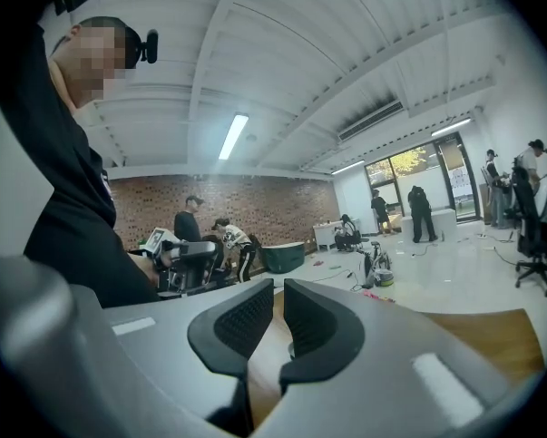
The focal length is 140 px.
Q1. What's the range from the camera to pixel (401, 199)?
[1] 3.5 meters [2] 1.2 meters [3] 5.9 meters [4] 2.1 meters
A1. 1

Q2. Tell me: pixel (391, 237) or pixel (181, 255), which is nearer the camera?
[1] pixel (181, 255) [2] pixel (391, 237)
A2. 1

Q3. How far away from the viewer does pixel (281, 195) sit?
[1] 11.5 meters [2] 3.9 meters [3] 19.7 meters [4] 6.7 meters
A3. 2

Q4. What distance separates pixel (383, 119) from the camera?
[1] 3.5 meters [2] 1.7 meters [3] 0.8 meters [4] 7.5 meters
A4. 2

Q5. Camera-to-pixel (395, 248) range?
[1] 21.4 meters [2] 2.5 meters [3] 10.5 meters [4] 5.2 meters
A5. 2

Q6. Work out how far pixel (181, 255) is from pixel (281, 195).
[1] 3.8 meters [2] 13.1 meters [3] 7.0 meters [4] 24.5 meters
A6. 1

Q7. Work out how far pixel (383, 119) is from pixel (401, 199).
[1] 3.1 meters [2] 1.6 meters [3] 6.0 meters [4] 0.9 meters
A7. 1

